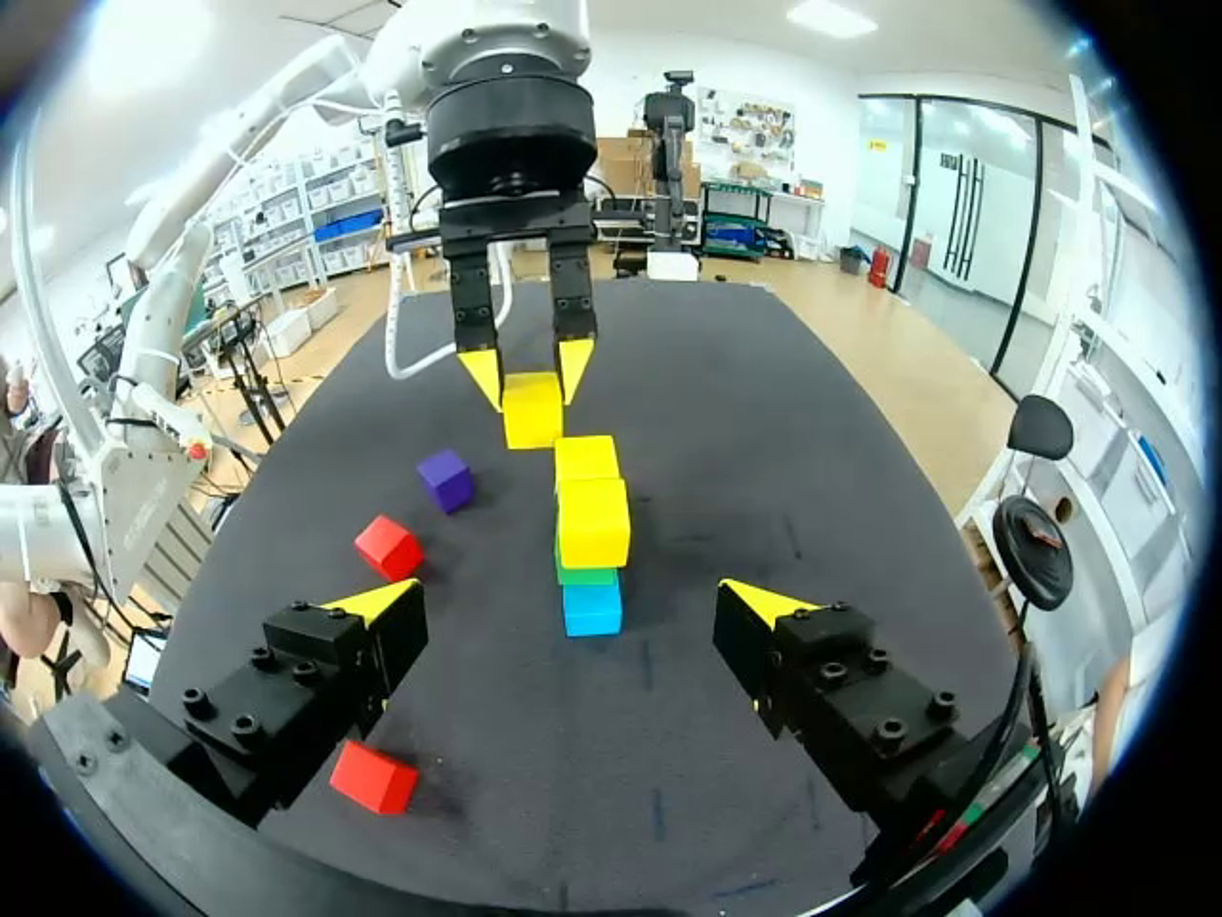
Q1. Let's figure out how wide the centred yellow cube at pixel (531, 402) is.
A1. 32 mm

